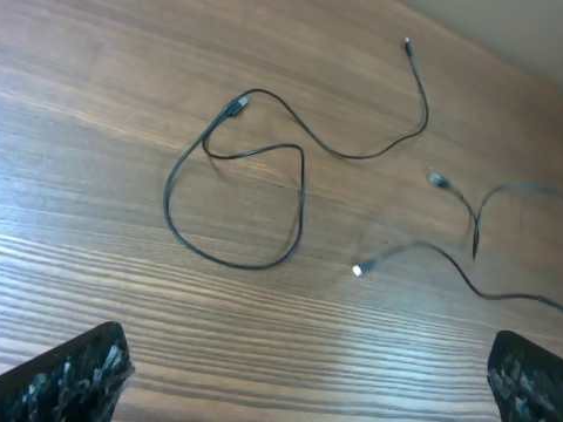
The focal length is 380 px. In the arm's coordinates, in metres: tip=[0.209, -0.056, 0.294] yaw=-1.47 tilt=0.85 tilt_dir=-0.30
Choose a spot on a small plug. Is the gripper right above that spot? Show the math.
Small plug: pixel (236, 107)
Spot straight below the gripper: (181, 333)
Gap right in the image ~ 0.034 m
Gap up in the image ~ 0.257 m
Image right, in the arm's axes = (cos(yaw), sin(yaw)) = (cos(-1.47), sin(-1.47)) = (0.101, -0.995)
Image up, in the arm's axes = (-sin(yaw), cos(yaw)) = (0.995, 0.101)
Move = gap right * image right + gap up * image up = 0.034 * (0.101, -0.995) + 0.257 * (0.995, 0.101) = (0.259, -0.008) m
Goal = tip + move = (0.209, -0.056) + (0.259, -0.008) = (0.468, -0.064) m
Length of the move = sqrt(0.259**2 + (-0.008)**2) = 0.259 m
Lined up (within 0.02 m)? 0.259 >= 0.02, so no
